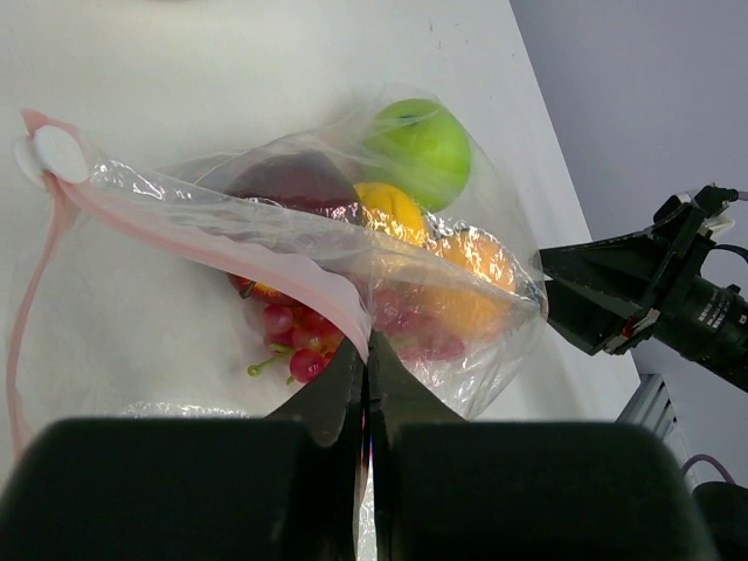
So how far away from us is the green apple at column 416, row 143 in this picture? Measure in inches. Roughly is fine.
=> 12 in
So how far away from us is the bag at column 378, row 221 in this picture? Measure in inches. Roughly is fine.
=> 11 in
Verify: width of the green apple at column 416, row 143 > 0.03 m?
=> yes
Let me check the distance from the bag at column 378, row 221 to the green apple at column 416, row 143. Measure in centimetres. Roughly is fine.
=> 7 cm
